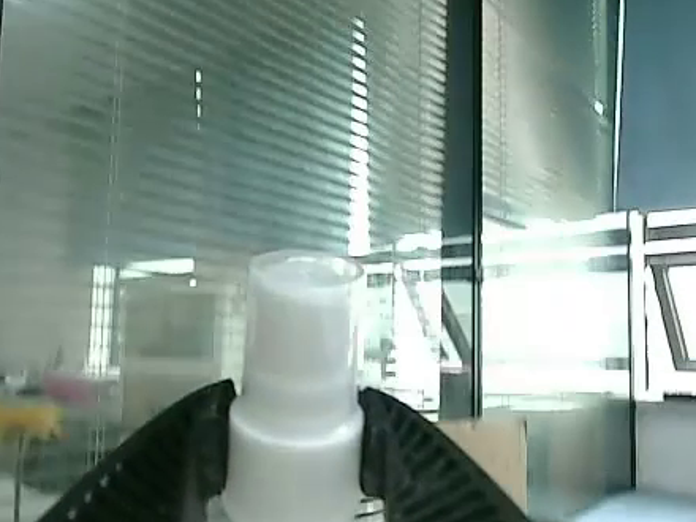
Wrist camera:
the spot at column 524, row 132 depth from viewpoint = 59.0 inches
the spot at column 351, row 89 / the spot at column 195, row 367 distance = 19.6 inches
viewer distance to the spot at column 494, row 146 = 55.0 inches
